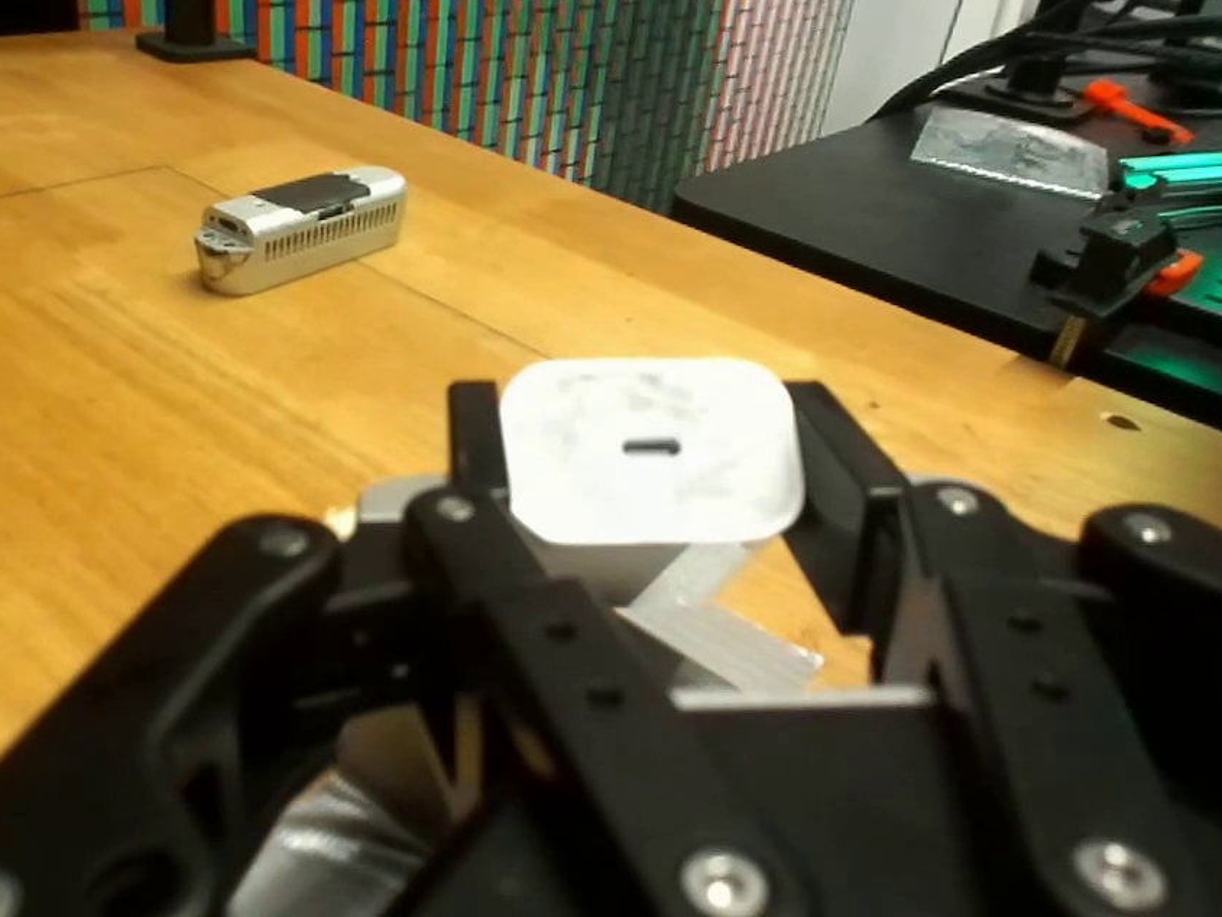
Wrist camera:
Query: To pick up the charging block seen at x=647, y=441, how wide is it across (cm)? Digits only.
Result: 4
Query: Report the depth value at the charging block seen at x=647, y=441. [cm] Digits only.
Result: 15
